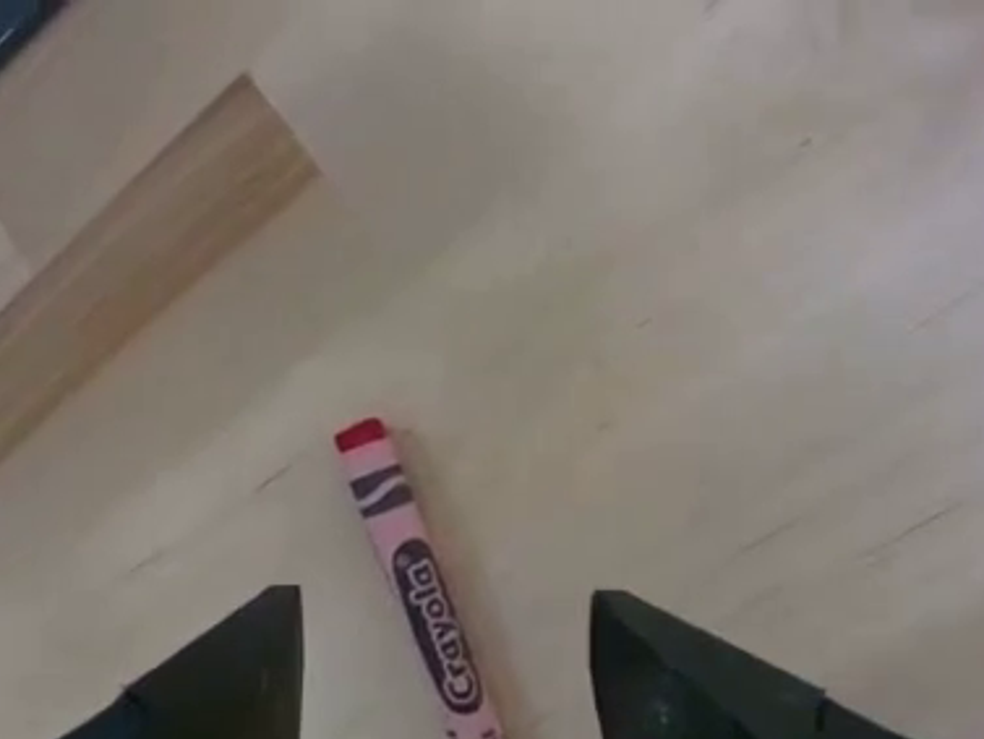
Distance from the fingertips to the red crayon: 3.4cm.
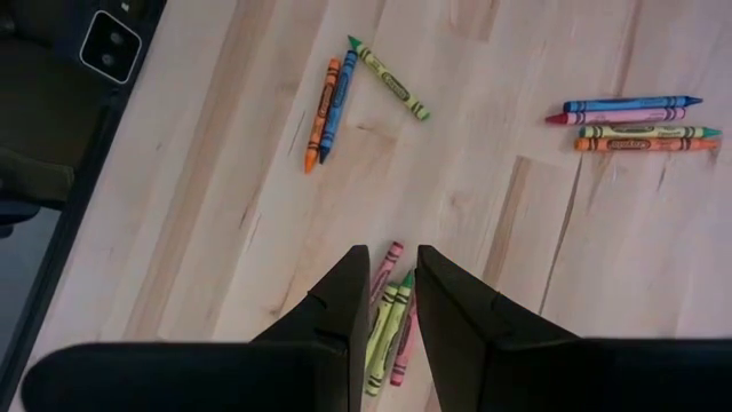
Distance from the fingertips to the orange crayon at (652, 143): 24.9cm.
